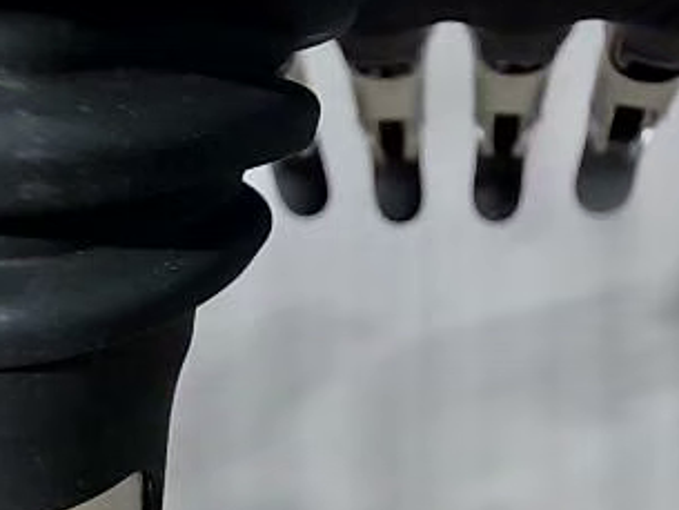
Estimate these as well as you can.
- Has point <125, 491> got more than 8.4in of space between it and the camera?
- nope
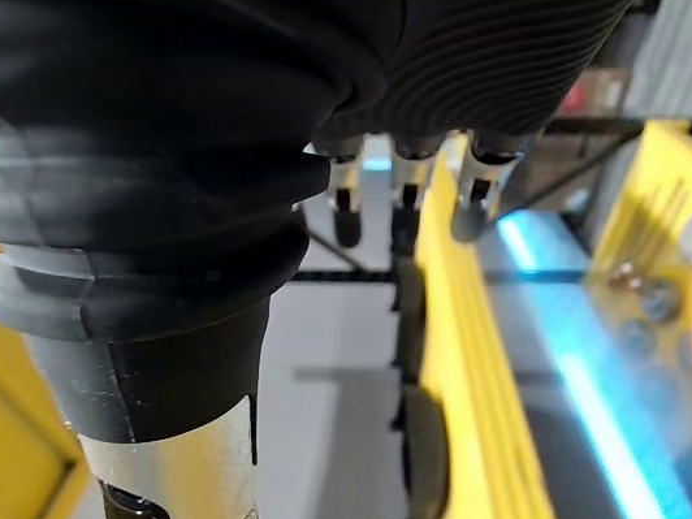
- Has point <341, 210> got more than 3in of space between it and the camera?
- yep
